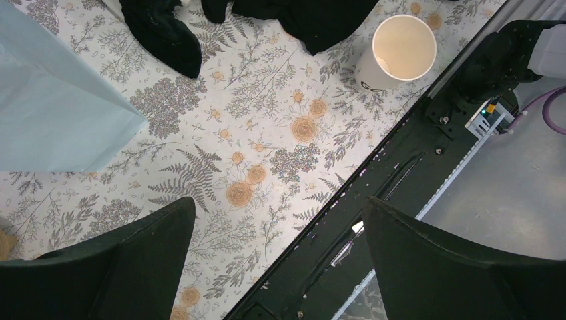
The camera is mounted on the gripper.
Query: Distance, please: fingertips to the pale blue bag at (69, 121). In meters, please.
Result: 0.270
